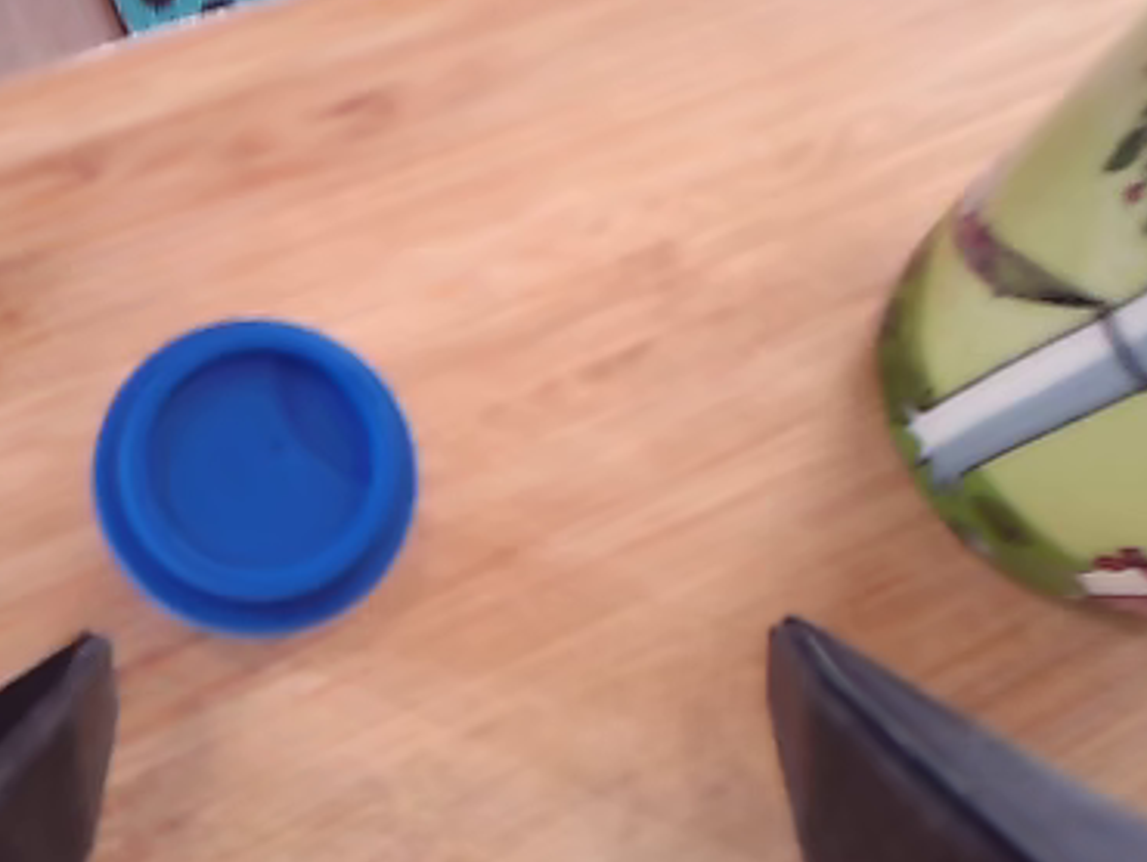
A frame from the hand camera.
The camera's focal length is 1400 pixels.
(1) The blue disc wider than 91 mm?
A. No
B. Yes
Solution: A
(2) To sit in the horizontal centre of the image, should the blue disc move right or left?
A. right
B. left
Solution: A
